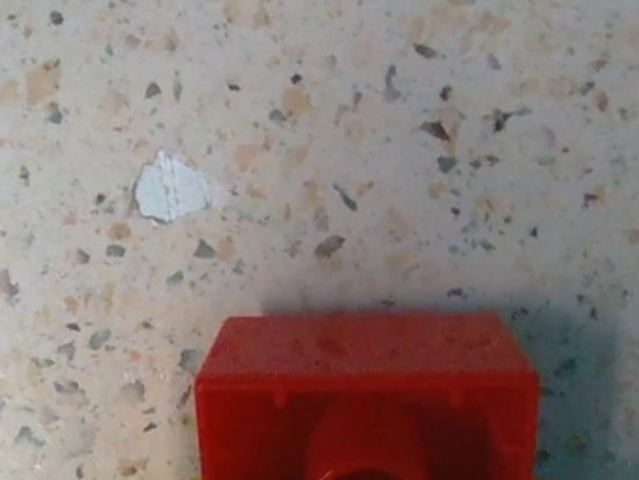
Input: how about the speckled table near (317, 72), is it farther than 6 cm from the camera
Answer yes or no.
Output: Yes.
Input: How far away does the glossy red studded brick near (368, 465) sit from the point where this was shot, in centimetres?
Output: 6.6 cm.
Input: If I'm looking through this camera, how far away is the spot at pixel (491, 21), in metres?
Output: 0.083 m.
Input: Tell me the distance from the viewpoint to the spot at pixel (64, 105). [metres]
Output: 0.085 m.
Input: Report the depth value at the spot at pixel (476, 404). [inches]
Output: 2.9 in.
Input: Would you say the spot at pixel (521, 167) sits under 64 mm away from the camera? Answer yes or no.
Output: No.
